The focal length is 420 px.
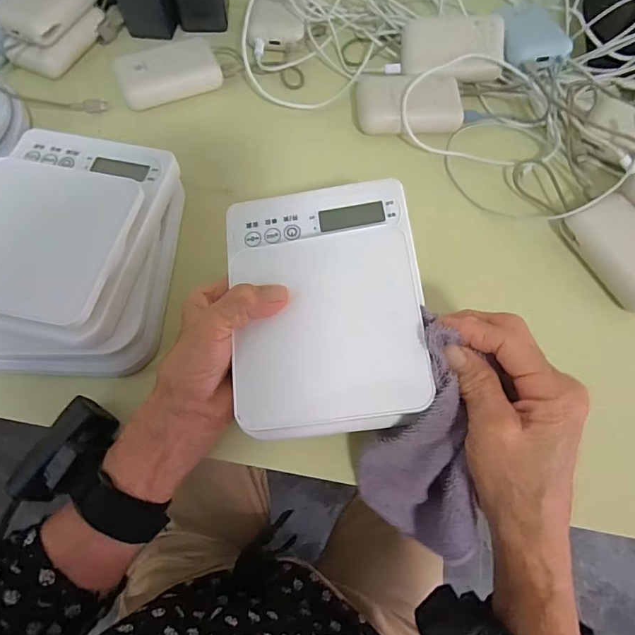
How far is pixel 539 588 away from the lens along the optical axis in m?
0.222

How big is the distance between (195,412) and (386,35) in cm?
45.6

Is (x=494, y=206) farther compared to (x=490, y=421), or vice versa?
(x=494, y=206)

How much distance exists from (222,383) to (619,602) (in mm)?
1055

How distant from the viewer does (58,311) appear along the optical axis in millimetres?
286

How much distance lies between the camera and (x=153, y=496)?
0.283 metres

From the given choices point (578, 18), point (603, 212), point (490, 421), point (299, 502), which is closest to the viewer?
point (490, 421)

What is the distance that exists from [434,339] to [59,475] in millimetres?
252

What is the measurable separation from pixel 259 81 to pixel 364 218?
0.250 meters

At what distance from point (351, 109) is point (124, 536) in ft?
1.417

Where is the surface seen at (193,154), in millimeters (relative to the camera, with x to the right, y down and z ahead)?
(-122, -160, 415)

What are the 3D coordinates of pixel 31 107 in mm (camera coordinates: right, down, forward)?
(-296, -217, 436)

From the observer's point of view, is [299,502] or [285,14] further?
[299,502]

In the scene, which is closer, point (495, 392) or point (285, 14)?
point (495, 392)

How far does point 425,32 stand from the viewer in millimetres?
437

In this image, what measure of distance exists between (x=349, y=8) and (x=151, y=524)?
575mm

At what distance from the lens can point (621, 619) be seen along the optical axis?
0.845 meters

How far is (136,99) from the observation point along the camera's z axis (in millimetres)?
430

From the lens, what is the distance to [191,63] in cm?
44.2

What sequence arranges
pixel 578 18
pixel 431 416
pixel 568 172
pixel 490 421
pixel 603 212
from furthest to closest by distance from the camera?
pixel 578 18, pixel 568 172, pixel 603 212, pixel 431 416, pixel 490 421

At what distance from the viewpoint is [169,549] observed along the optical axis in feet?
1.609

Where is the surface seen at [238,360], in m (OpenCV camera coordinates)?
(-0.052, 0.028, 0.274)

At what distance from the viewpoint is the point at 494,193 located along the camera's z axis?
0.408 meters
